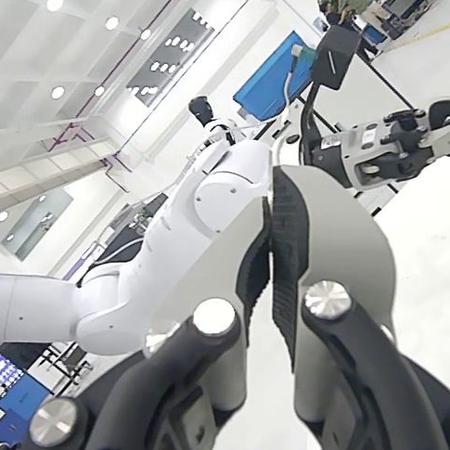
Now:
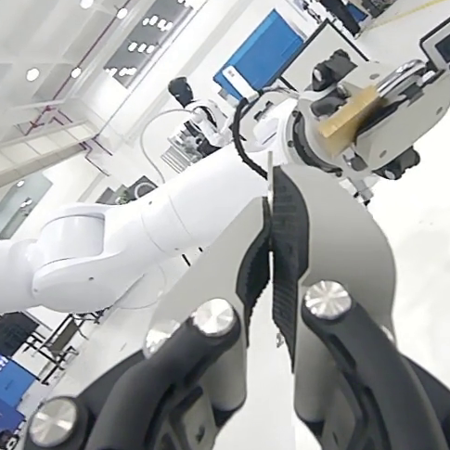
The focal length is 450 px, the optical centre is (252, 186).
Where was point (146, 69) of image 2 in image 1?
[167, 88]
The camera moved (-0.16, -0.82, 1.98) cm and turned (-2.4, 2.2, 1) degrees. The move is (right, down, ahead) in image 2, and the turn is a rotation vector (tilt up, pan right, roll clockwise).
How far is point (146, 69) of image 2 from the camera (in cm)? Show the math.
In image 1: (167, 88)
Lens distortion: small
Corrected for the turn = (167, 88) rotated by (2.4, -2.2, -1) degrees = (146, 69)
Shift in x = 146 − 146 = 0 px, too small to triangulate
Depth ≈ 597.0 cm
